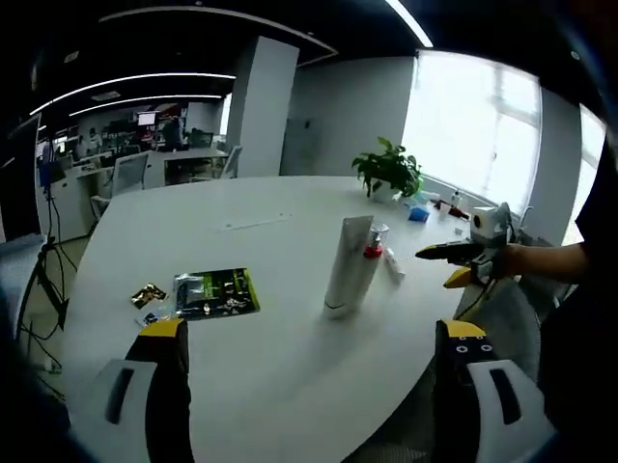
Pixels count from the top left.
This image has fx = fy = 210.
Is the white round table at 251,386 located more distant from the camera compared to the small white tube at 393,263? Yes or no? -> No.
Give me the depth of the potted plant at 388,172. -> 99.4 centimetres.
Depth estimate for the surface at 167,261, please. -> 37.8 centimetres.
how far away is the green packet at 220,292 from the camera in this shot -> 33.9 centimetres.
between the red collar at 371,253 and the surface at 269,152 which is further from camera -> The surface at 269,152.
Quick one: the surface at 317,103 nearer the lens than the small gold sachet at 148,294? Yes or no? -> No.
